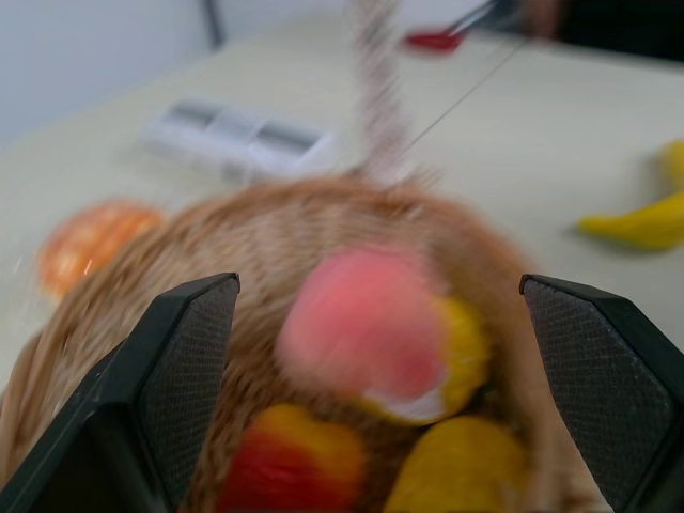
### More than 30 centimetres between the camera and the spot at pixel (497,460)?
No

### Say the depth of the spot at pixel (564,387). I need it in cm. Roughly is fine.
The spot at pixel (564,387) sits about 8 centimetres away.

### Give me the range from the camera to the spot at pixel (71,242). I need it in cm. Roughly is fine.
Roughly 31 centimetres from the viewpoint.

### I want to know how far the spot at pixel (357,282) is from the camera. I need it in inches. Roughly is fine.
That's 6 inches.

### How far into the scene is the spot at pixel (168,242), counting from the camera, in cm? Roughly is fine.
Estimated at 21 centimetres.

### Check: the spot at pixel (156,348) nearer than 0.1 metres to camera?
Yes

